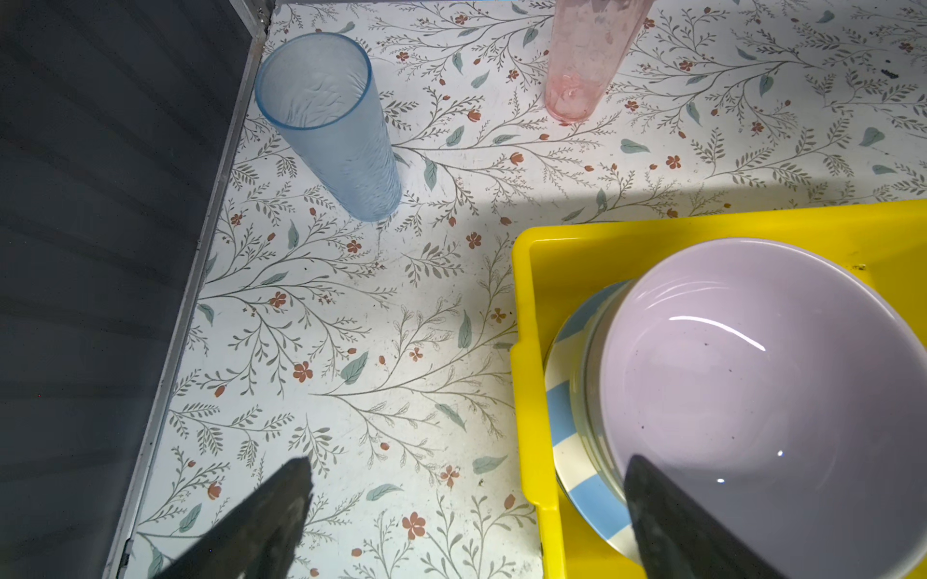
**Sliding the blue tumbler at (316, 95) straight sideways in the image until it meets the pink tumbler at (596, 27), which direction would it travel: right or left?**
Right.

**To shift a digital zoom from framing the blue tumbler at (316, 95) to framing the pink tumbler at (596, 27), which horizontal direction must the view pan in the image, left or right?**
Right.

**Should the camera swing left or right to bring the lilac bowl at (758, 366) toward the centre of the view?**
Right.

